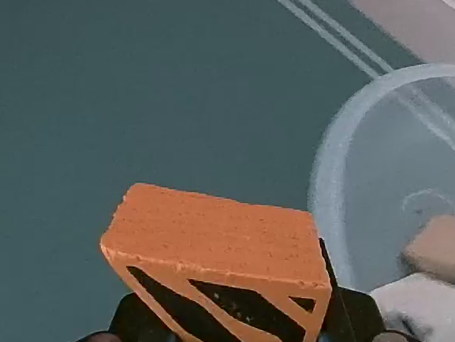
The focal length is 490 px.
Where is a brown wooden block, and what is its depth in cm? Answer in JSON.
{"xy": [233, 278], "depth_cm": 8.0}
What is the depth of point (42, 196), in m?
0.20
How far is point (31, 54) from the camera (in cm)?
25.6
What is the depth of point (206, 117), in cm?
24.7
